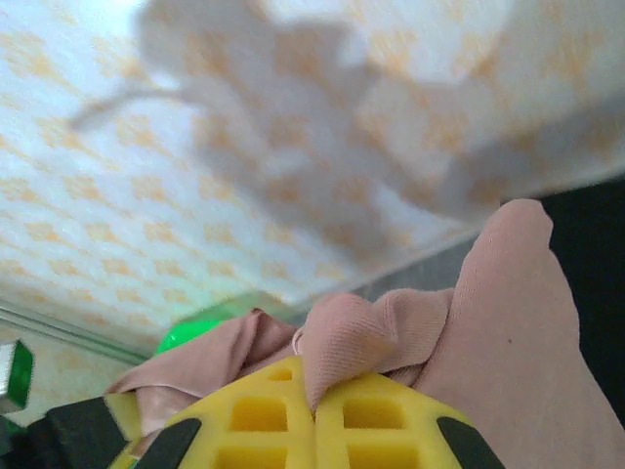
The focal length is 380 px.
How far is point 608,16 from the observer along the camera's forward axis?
36.3cm

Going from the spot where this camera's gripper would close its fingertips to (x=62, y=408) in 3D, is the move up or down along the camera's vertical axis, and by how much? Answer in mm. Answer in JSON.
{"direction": "down", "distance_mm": 80}

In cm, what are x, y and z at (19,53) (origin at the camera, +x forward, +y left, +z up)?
(39.2, 30.8, 18.4)

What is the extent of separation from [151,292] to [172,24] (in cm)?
51.6

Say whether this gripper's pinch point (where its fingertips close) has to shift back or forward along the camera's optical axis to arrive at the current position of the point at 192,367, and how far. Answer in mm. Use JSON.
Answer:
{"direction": "forward", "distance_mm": 176}

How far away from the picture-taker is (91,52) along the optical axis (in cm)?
39.1

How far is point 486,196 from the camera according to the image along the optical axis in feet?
1.76

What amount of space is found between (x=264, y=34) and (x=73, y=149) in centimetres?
29.4

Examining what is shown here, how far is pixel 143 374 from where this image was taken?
271mm

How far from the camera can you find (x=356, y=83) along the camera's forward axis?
41.6 centimetres

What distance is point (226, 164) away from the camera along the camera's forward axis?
0.50 m

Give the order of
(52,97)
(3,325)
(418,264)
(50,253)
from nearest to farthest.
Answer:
(52,97), (418,264), (50,253), (3,325)

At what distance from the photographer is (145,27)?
373mm

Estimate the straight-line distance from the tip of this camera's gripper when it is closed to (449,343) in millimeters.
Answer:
35

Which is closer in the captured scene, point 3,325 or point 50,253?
point 50,253

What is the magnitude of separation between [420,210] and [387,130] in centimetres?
15.0

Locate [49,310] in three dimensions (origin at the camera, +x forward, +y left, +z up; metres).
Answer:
(0.783, 0.554, -0.163)

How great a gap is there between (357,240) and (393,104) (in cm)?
24.1

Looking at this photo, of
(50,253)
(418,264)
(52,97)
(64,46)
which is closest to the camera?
(64,46)

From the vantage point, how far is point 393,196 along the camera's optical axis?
539mm

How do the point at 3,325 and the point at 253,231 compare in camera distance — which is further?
the point at 3,325

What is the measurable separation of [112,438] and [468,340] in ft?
0.81

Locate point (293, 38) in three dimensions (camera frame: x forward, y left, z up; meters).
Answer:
(0.381, 0.023, 0.193)

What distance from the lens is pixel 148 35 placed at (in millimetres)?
379

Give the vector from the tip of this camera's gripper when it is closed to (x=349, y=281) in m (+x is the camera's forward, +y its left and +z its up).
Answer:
(0.579, -0.057, -0.054)

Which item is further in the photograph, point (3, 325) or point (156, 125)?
point (3, 325)

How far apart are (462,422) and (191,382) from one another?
240mm
